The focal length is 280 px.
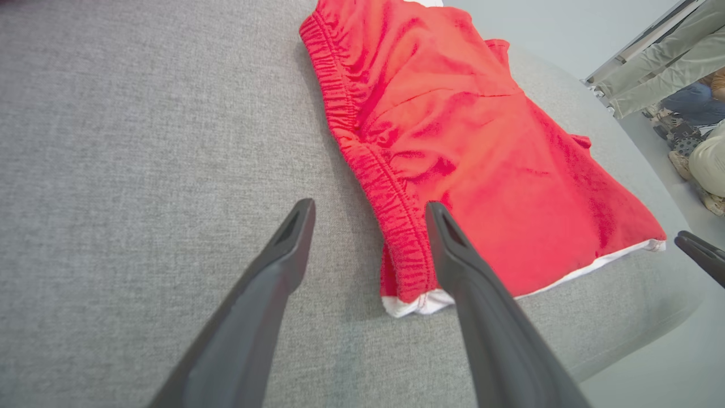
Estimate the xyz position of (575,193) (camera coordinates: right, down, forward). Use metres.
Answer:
(0.194, -0.002, 0.246)

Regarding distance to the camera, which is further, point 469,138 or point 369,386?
point 469,138

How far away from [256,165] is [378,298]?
0.092m

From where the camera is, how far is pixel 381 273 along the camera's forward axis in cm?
13.8

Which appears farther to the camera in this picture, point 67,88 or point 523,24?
point 523,24

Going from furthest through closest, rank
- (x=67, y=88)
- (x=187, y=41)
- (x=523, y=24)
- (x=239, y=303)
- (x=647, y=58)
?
(x=647, y=58) > (x=523, y=24) > (x=187, y=41) > (x=67, y=88) > (x=239, y=303)

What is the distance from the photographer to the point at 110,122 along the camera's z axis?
0.120 metres

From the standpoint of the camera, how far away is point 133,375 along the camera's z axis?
94 mm

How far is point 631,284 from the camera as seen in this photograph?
0.832ft

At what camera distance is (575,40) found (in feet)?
2.826

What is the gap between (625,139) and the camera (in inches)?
18.16

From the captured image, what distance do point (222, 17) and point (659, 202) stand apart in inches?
22.85

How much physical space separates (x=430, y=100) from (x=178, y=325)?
17.7 centimetres

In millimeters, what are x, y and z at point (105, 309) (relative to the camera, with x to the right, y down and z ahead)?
(-92, 41, 96)

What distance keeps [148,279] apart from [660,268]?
0.464 meters

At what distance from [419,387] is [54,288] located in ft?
0.521

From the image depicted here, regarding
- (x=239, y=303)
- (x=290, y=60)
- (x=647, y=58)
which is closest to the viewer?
(x=239, y=303)

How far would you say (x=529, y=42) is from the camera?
83.8cm

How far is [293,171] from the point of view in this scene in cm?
14.8

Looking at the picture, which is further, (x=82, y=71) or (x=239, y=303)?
(x=82, y=71)

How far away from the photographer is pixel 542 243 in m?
0.198

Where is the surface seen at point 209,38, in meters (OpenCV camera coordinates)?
(-0.091, -0.095, 0.163)

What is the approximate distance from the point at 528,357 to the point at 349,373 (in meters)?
0.095
